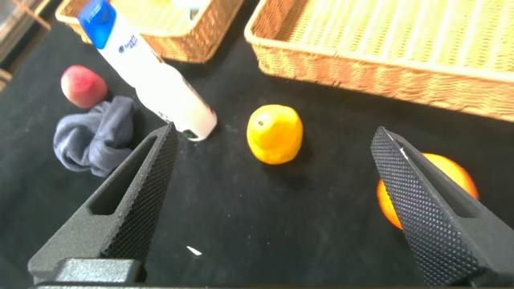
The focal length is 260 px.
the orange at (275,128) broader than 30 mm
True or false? True.
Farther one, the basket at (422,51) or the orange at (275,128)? The basket.
